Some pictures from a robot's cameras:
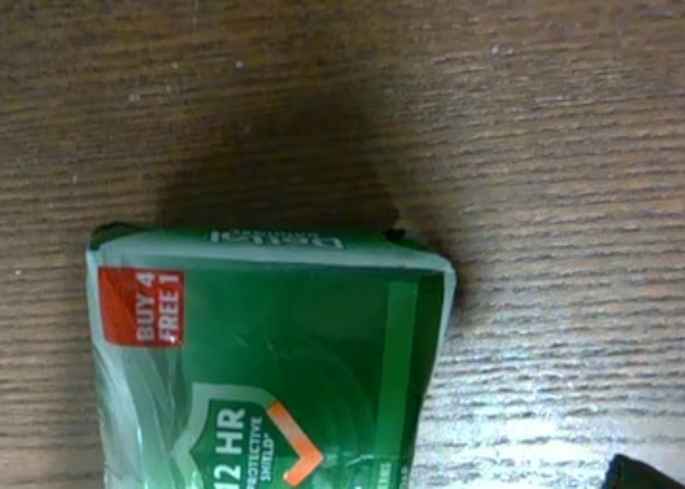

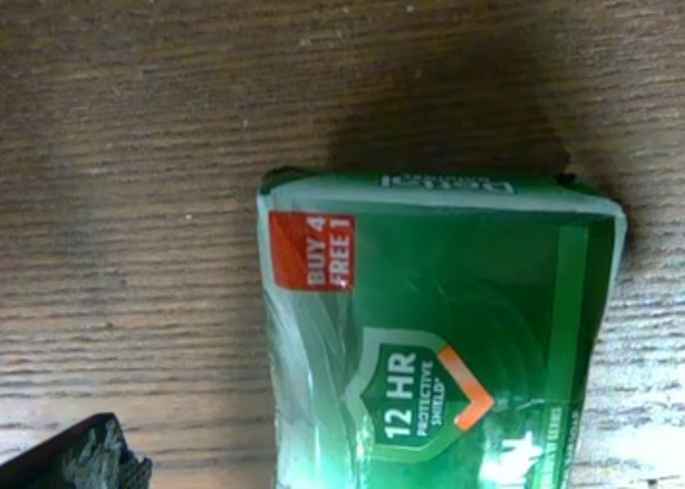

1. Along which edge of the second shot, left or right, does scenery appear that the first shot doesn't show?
left
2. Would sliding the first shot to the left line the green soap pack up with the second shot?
no
